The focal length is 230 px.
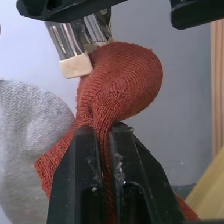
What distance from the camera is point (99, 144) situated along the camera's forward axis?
0.284 ft

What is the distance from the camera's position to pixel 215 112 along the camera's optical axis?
0.42 metres

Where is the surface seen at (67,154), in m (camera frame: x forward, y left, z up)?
(0.078, 0.016, -0.015)

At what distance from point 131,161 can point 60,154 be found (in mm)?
46

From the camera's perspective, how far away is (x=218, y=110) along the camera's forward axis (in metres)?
0.42

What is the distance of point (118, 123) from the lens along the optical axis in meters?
0.10

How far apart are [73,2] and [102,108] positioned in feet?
0.14

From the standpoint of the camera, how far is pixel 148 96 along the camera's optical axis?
11.0 cm

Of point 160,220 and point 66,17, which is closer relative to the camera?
point 160,220

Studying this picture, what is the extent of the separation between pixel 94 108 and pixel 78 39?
5.3cm

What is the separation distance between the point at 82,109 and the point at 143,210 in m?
0.06

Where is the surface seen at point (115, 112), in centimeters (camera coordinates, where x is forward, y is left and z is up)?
(9.7, -0.1, 0.0)

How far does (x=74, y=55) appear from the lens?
0.13m

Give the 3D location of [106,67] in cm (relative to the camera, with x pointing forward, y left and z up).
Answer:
(11.0, 0.3, 2.1)

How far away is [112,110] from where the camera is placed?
0.316 feet

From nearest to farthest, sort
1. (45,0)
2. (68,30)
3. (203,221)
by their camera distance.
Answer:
(203,221) < (45,0) < (68,30)

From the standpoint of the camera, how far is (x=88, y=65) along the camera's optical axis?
0.405 feet

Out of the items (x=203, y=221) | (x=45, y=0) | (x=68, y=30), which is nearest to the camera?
(x=203, y=221)

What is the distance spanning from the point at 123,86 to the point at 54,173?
4.9 cm

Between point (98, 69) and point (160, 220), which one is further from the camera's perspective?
point (98, 69)

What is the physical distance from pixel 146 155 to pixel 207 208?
210 mm

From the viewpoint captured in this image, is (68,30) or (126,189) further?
(68,30)

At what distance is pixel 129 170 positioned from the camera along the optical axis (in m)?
0.07
